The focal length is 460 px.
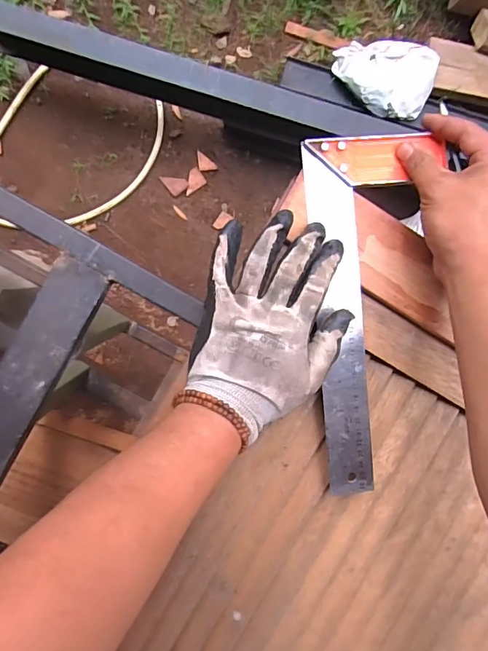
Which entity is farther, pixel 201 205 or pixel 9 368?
pixel 201 205

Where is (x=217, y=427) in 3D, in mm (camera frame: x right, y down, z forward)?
(-19, 71, 320)

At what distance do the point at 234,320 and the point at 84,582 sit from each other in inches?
7.60

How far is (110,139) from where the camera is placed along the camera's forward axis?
151.5cm

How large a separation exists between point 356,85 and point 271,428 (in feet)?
4.30

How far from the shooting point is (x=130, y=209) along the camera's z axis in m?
1.54

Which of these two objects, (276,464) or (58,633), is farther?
(276,464)

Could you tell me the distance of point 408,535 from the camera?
0.44 m

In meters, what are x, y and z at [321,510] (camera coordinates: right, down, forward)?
(0.072, 0.172, 0.423)

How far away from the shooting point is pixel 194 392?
0.34 meters

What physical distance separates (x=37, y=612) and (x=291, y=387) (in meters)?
0.21

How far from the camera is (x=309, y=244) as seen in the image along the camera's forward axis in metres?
0.35

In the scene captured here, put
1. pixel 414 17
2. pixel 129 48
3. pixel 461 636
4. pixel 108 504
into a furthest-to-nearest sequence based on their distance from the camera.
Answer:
pixel 414 17, pixel 129 48, pixel 461 636, pixel 108 504

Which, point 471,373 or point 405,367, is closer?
point 471,373

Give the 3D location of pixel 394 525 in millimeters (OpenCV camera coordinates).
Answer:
(142, 189, 431)

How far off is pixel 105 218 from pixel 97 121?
1.037ft

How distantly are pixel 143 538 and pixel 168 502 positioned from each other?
0.085 ft

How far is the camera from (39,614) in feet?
0.65

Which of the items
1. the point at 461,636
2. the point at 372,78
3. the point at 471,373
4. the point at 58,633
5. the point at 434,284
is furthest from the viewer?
the point at 372,78

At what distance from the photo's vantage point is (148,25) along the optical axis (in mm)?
1495

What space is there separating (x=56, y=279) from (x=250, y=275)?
24.3 cm

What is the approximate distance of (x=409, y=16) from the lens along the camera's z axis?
1521mm

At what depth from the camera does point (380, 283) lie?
39.1 cm
